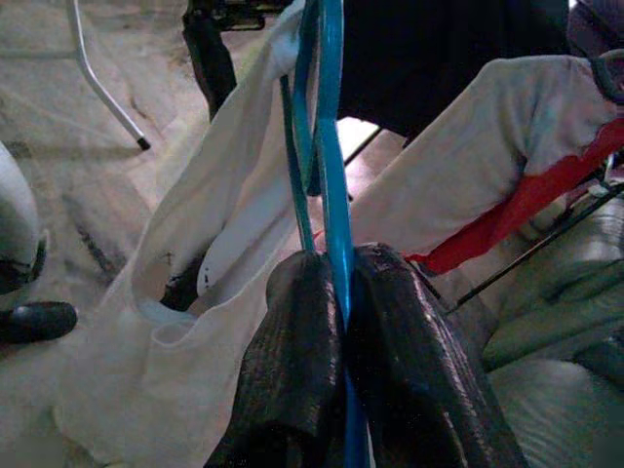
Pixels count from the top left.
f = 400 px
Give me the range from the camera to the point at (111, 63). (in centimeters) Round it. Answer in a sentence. The range from the camera to the point at (111, 63) is 105 centimeters.
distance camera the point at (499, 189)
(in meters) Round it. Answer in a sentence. Measured from the camera, the point at (499, 189) is 0.65 meters away.
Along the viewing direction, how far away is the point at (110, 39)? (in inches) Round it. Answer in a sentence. From the lens, the point at (110, 39) is about 43 inches away.
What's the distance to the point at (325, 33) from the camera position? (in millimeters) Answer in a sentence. In camera coordinates, the point at (325, 33) has a depth of 96 millimeters.
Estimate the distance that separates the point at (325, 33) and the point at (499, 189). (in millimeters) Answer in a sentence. Taking depth into account, the point at (325, 33) and the point at (499, 189) are 641 millimeters apart.
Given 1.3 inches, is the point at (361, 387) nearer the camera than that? No
